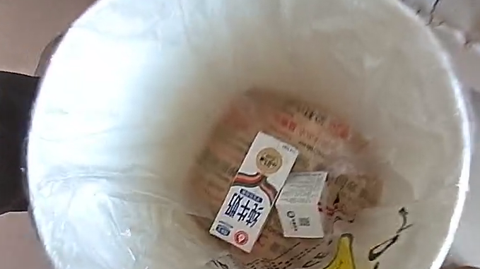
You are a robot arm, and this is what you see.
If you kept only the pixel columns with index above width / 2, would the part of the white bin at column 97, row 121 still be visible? no
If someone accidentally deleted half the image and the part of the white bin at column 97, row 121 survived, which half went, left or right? right
